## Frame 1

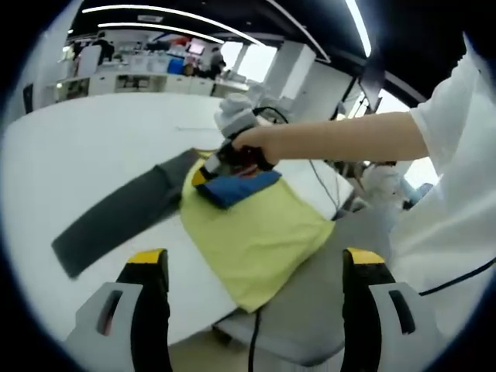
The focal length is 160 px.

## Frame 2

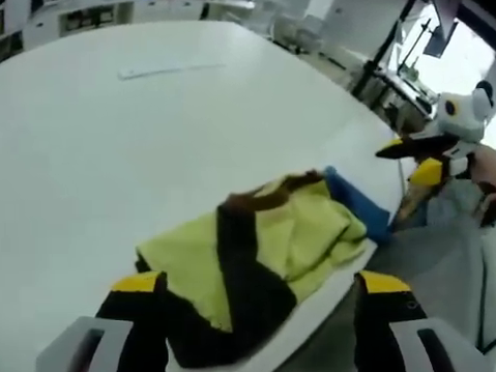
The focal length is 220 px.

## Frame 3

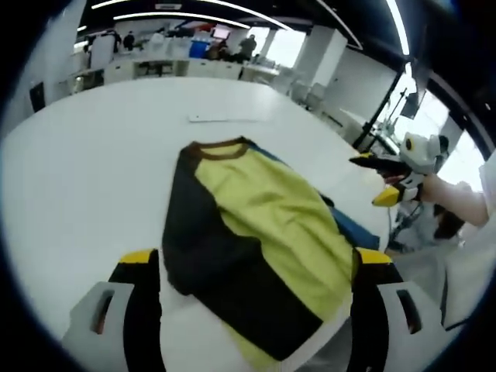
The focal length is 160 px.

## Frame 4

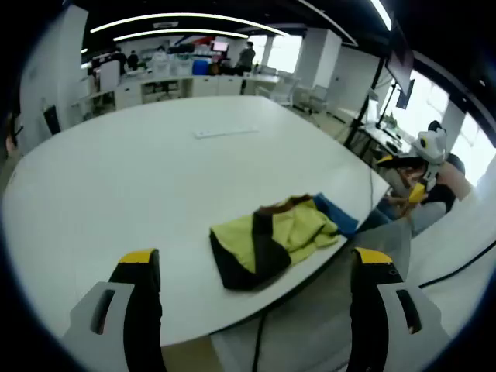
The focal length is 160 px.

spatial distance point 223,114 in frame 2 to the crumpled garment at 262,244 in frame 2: 26.2 cm
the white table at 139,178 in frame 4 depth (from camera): 38.4 cm
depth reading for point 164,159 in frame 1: 39.4 cm
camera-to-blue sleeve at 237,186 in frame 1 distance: 42.6 cm
